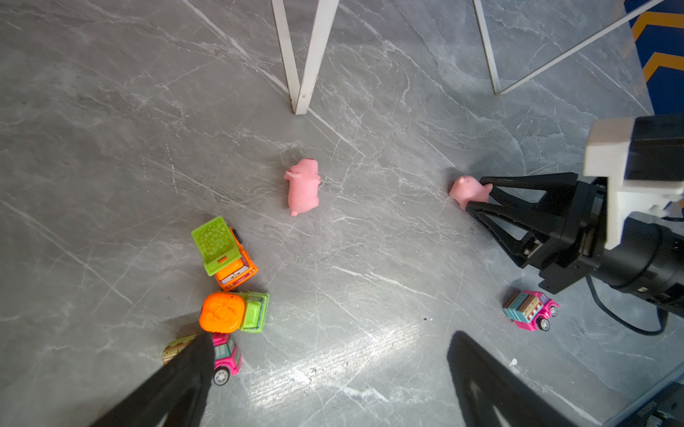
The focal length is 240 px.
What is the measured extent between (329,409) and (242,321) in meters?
0.12

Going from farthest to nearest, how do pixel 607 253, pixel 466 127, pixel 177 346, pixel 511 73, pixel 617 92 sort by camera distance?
1. pixel 617 92
2. pixel 511 73
3. pixel 466 127
4. pixel 607 253
5. pixel 177 346

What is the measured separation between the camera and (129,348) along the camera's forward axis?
0.601ft

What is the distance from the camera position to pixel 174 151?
207mm

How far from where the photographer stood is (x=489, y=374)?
0.241 ft

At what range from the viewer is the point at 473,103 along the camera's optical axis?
0.32m

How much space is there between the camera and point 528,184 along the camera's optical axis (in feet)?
0.81

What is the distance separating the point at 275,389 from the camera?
20.9 cm

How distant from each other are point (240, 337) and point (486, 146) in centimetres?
35.0

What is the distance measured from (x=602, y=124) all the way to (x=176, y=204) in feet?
1.07

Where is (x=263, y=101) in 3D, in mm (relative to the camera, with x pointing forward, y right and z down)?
(234, -68, -98)

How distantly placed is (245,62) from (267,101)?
0.132ft

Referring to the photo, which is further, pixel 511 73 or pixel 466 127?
pixel 511 73

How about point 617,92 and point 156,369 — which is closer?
point 156,369

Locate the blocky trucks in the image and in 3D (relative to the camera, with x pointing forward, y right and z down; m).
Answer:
[229, 273], at (0.179, -0.078, 0.045)

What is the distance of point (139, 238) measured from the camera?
193mm

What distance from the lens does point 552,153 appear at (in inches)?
13.74

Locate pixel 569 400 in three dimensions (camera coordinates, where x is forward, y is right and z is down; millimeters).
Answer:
(307, 302, 229)
